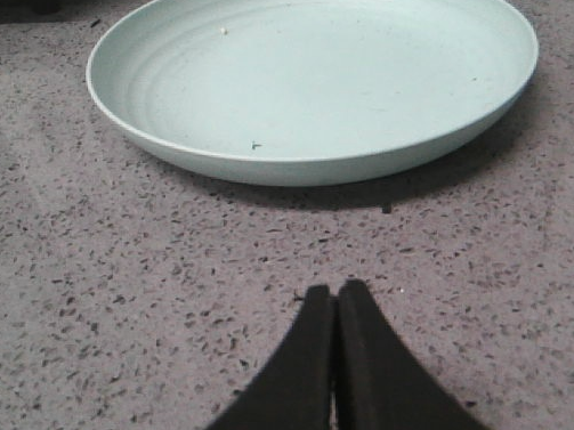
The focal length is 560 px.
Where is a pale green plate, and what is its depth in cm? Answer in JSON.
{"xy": [310, 65], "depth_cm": 28.8}
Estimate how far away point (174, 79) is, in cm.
28.1
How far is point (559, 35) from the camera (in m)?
0.315
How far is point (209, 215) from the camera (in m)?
0.204
